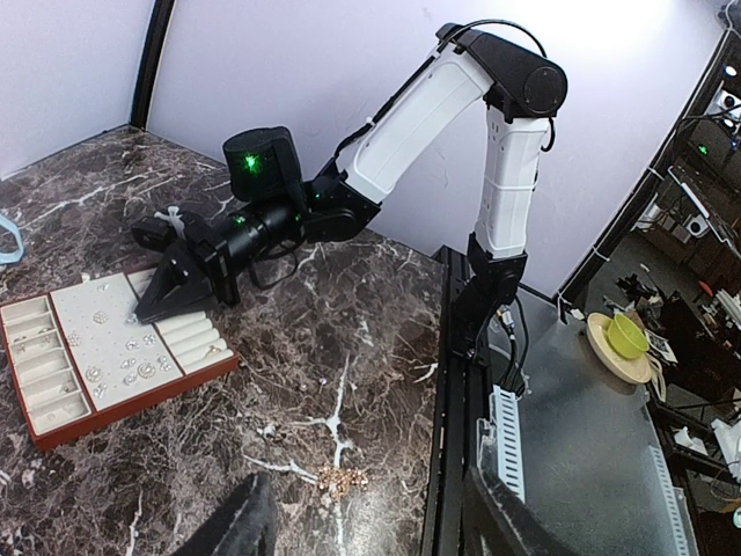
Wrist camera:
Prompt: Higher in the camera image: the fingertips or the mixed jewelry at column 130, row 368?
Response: the mixed jewelry at column 130, row 368

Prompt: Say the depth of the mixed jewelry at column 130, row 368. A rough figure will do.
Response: 31 cm

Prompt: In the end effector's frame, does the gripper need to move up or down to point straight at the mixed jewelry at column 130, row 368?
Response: down

